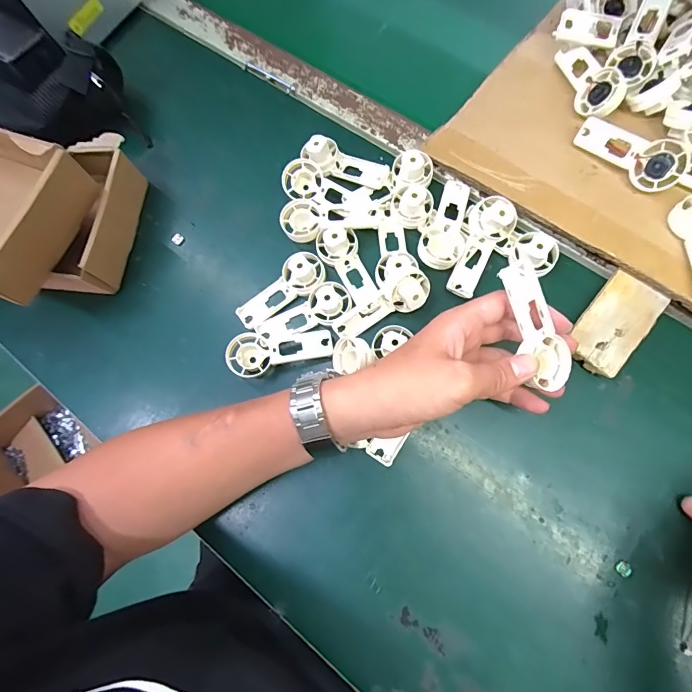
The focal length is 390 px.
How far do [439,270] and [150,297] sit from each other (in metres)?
0.285

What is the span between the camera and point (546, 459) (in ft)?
1.078

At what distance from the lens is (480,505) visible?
325mm

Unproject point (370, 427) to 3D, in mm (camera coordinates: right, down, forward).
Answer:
(17, 55, 267)

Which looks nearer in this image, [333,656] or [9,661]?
[9,661]

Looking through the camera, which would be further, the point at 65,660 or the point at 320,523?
the point at 320,523

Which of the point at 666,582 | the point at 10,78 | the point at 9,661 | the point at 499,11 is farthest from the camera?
the point at 499,11

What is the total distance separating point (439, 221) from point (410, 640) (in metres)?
0.350

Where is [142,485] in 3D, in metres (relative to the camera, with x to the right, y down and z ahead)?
(-0.140, 0.096, 0.272)

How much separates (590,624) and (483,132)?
0.439 metres

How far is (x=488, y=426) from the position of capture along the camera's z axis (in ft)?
1.114

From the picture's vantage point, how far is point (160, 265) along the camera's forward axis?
0.404 meters

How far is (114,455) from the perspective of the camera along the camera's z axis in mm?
289

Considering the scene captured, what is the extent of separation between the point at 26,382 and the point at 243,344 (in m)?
1.205

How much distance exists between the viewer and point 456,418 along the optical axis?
1.125 feet

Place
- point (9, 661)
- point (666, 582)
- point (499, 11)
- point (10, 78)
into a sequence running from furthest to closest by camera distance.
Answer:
point (499, 11) → point (10, 78) → point (666, 582) → point (9, 661)

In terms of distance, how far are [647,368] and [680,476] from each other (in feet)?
0.287

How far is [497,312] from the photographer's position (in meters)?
0.279

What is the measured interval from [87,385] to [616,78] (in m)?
0.590

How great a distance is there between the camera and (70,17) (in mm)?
449

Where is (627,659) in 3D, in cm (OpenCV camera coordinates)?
(20.8, 23.1, 29.1)

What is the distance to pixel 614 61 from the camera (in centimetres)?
37.7

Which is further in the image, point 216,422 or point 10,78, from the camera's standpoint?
point 10,78
